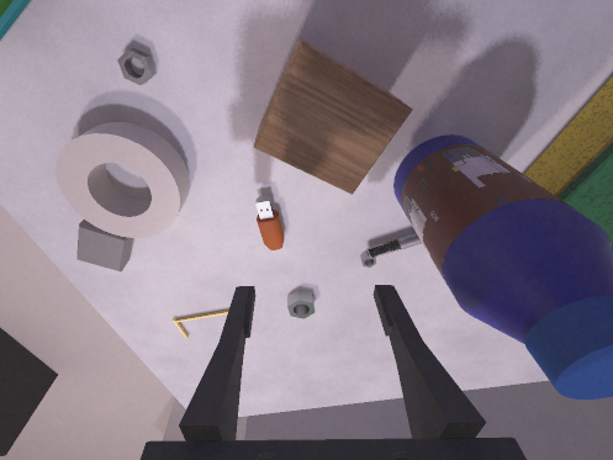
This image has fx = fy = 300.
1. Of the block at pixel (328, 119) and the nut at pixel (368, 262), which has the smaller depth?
the block
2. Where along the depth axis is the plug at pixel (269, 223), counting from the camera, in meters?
around 0.177 m
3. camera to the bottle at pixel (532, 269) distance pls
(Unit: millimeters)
around 95 mm
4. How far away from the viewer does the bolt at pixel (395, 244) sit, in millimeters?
around 197 mm
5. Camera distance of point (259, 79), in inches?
around 5.6 in
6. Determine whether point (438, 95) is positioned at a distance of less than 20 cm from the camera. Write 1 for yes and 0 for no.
1
